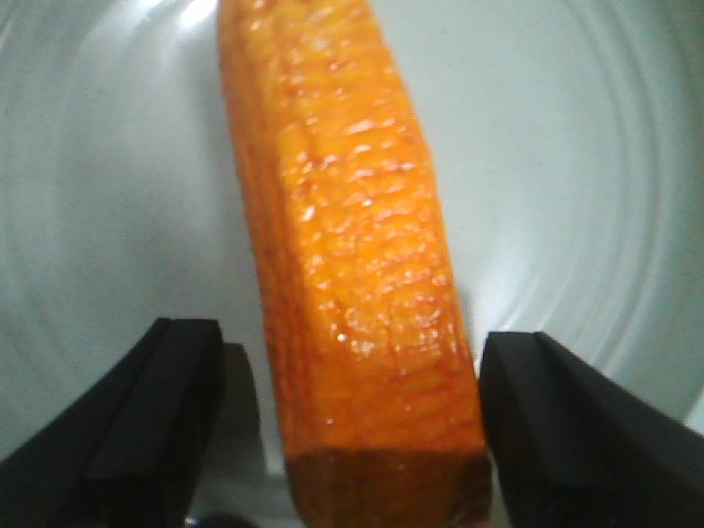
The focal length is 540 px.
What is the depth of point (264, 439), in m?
0.134
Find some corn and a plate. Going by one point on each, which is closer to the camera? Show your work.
Corn: pixel (352, 276), depth: about 9.9 cm
Plate: pixel (583, 165), depth: about 14.6 cm
Depths: 9.9 < 14.6
Closer to the camera: corn
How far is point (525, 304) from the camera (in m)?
0.145
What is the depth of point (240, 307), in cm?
13.5
